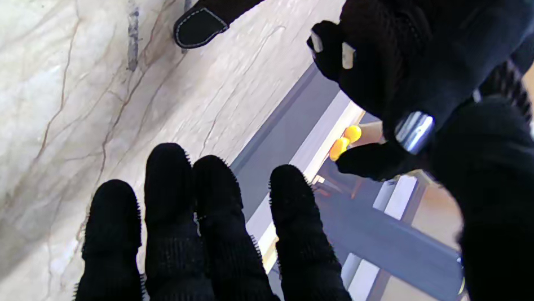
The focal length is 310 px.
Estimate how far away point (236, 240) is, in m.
0.107
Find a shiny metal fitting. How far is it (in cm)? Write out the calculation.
Location: (413, 132)
Opposite edges: (403, 147), (424, 113)
Span in the image = sqrt((424 - 403)**2 + (147 - 113)**2) = 40 px
Real span ~ 1.6 cm
Depth = focal length * real span / span in the image = 310 * 1.6 / 40 = 12.4 cm
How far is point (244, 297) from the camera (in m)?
0.094
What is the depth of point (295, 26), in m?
0.461
